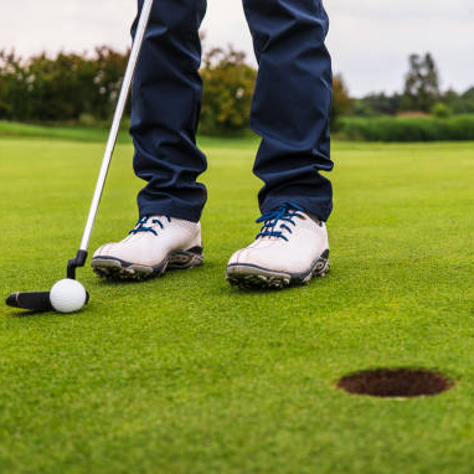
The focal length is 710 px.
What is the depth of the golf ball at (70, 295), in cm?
173.0
